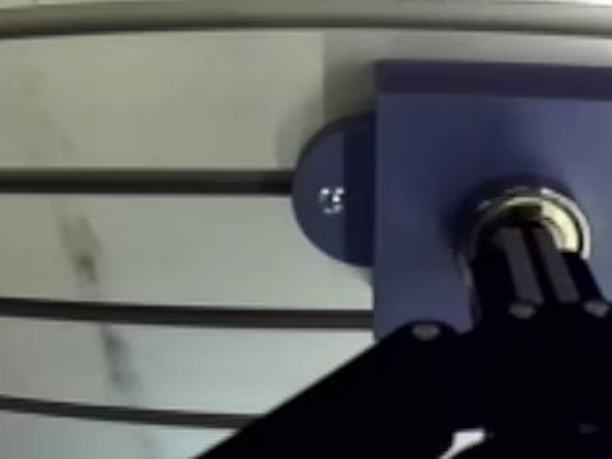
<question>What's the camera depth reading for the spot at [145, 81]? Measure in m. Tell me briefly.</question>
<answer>Maybe 0.199 metres.</answer>
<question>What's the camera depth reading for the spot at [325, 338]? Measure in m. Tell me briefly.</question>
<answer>Maybe 0.242 metres.</answer>
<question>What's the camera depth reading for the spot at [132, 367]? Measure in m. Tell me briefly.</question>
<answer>Maybe 0.257 metres.</answer>
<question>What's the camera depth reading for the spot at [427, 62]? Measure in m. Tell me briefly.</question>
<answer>Maybe 0.187 metres.</answer>
